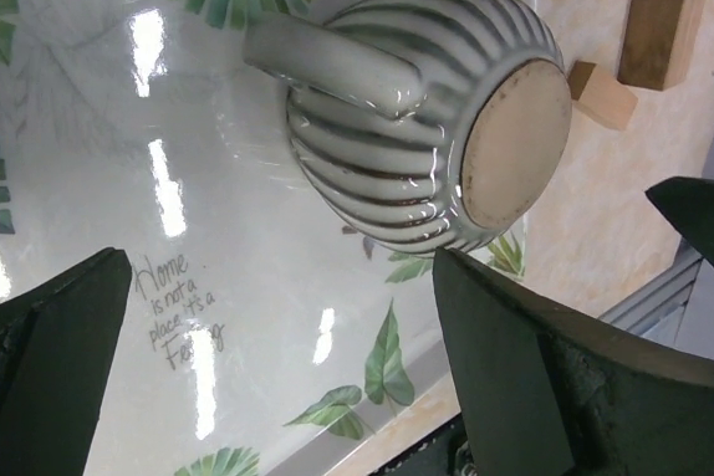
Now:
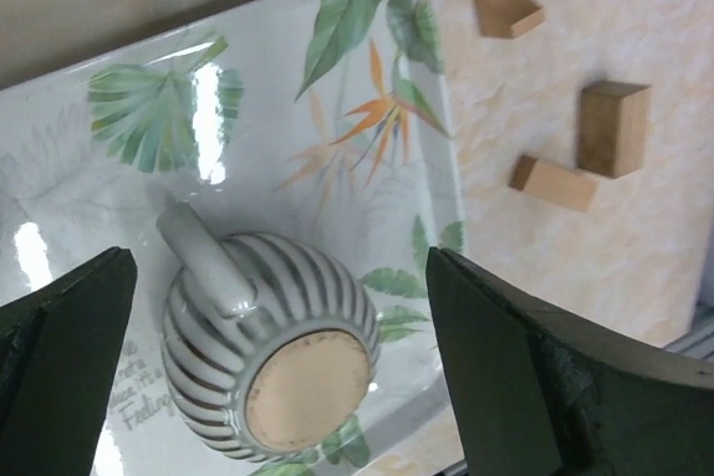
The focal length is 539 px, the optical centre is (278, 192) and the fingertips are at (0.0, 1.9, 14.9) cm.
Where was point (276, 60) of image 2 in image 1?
out of view
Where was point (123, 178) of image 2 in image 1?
[188, 32]
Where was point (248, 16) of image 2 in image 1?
out of view
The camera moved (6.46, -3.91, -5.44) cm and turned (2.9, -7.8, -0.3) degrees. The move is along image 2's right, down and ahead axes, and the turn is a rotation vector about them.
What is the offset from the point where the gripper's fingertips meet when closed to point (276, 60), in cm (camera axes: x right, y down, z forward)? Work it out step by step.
In image 1: out of view, so can't triangulate
Estimated depth ≈ 26.0 cm
Right of the camera = (x - centre x) · depth / focal length = (276 - 278) · 26.0 / 539 = -0.1 cm
Down from the camera = (y - centre y) · depth / focal length = (60 - 192) · 26.0 / 539 = -6.4 cm
From the fingertips = (right, down, depth) - fingertips = (-0.1, -6.4, 26.0) - (0.0, 1.9, 14.9) = (-0.1, -8.3, 11.1) cm
Would the fingertips close on that exact spot? no
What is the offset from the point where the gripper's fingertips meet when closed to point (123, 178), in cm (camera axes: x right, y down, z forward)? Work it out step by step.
In image 1: (188, 32)
Lens distortion: small
Without the rotation = (188, 32) rotated by (-2.9, 7.8, 0.3) degrees = (264, 63)
Disparity in x = 264 - 123 = 141 px
Pixels from centre = 264 - 278 = -14 px
Depth = (focal length · move right - pixels from centre · move ahead) / disparity = (539 · 6.46 - (-14) · (-5.44)) / 141 = (3481.94 - 76.16) / 141 = 3405.78 / 141 = 24.2 cm
Right of the camera = (x - centre x) · depth / focal length = (123 - 278) · 24.2 / 539 = -7.0 cm
Down from the camera = (y - centre y) · depth / focal length = (178 - 192) · 24.2 / 539 = -0.6 cm
From the fingertips = (right, down, depth) - fingertips = (-7.0, -0.6, 24.2) - (0.0, 1.9, 14.9) = (-7.0, -2.5, 9.3) cm
Would the fingertips close on that exact spot? no
